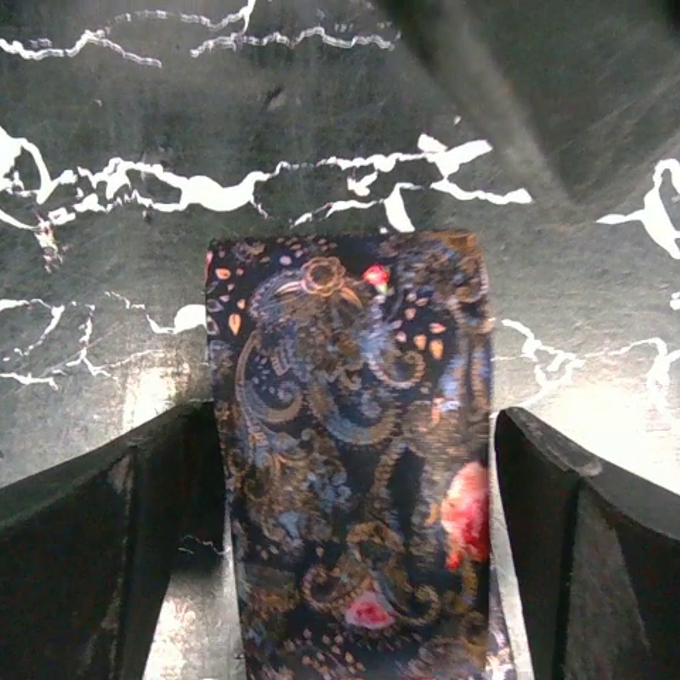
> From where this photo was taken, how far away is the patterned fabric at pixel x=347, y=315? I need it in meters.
0.116 meters
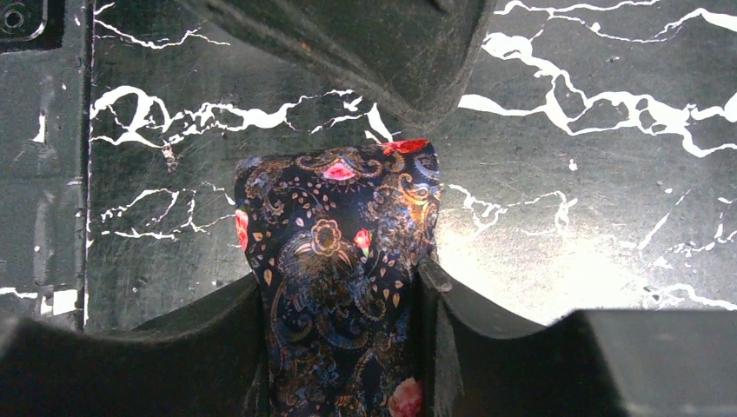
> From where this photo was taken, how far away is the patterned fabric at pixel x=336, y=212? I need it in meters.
0.109 meters
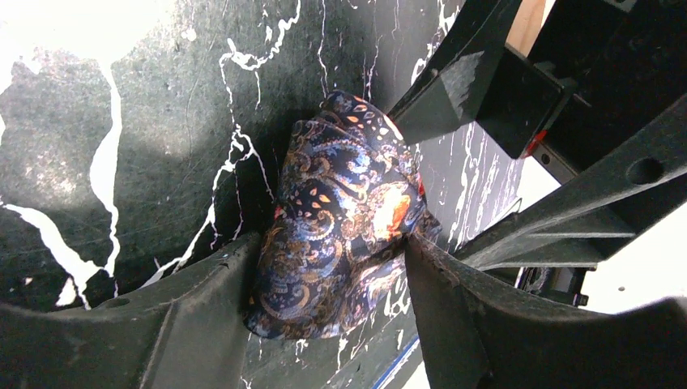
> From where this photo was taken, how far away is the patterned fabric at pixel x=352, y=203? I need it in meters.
0.120 meters
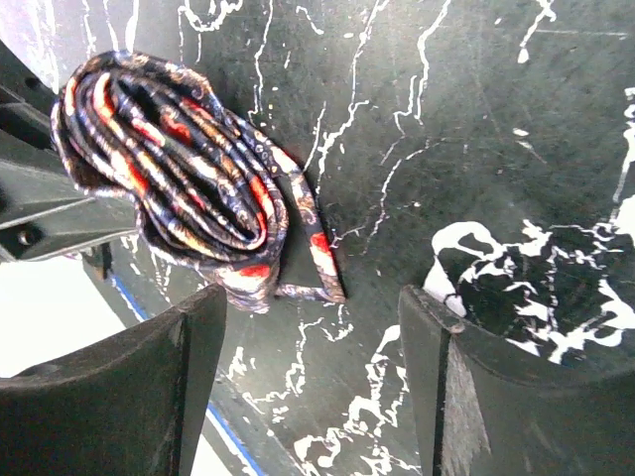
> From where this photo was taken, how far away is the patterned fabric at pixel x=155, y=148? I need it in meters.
0.155 meters
